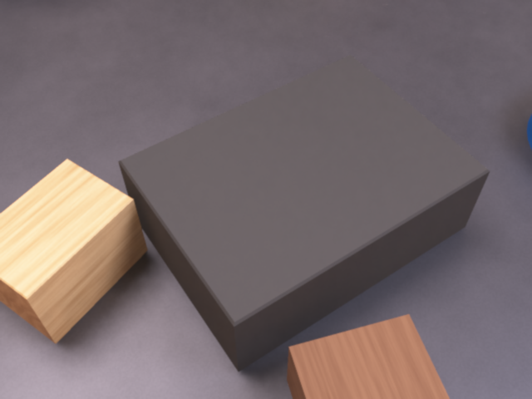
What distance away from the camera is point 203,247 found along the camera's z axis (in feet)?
0.641

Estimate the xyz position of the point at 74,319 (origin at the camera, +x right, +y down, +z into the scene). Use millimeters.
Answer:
(-69, 43, 216)

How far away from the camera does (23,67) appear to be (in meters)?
0.307

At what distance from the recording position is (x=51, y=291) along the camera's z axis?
0.196 metres

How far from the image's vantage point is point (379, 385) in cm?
17.7

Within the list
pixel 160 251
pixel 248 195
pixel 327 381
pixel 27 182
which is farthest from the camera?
pixel 27 182

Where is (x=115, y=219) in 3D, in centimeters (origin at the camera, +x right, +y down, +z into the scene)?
(-5.2, 0.7, 20.8)

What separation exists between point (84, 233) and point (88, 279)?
19 millimetres

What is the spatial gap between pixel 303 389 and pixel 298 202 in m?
0.063

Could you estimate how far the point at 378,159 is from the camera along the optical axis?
219 millimetres

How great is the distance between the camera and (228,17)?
0.333 meters

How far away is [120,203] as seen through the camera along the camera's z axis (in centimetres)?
21.0

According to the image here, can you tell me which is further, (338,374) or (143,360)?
(143,360)

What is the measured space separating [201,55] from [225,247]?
0.150 meters

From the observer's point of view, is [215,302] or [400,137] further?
[400,137]

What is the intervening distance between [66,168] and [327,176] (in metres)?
0.096

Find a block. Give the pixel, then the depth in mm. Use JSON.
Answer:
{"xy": [66, 248], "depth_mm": 199}

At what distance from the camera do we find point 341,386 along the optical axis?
0.579 ft
